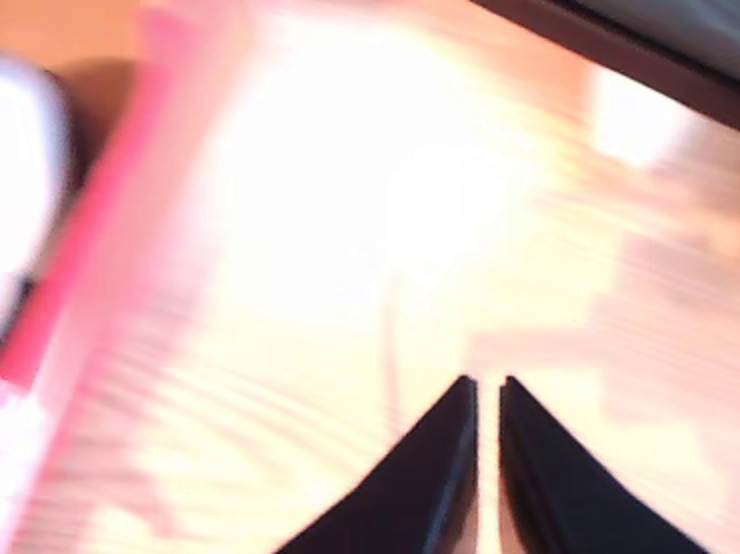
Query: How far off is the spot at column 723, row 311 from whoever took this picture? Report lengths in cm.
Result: It's 34.7 cm away.
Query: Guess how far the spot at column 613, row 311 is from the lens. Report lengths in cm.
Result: It's about 34.7 cm away.
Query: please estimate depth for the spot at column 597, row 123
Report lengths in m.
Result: Roughly 0.356 m from the viewpoint.
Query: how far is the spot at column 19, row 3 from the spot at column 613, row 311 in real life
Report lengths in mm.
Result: Roughly 250 mm in a straight line.
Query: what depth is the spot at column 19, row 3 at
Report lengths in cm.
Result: Roughly 34.6 cm from the viewpoint.
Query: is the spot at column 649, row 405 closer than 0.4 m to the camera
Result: yes
